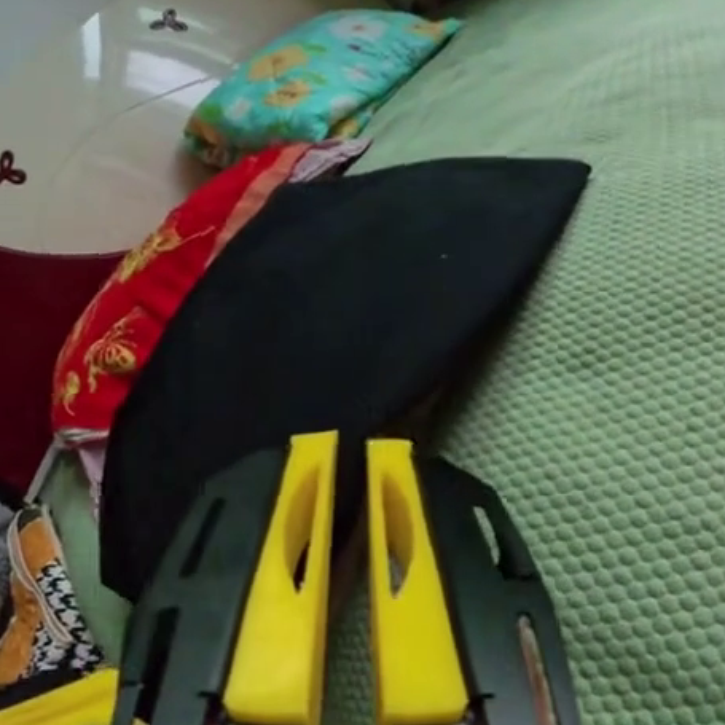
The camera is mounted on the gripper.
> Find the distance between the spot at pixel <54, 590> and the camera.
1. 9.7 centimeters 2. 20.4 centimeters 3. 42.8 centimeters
3
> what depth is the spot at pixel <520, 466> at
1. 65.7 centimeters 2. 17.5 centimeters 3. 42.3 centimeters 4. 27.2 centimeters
2
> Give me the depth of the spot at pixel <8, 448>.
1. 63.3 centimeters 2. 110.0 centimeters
1
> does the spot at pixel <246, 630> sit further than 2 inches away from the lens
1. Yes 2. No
1
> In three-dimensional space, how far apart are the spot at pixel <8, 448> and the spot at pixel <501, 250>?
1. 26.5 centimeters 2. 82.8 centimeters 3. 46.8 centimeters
2
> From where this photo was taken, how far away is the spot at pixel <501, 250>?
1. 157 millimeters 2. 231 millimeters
2
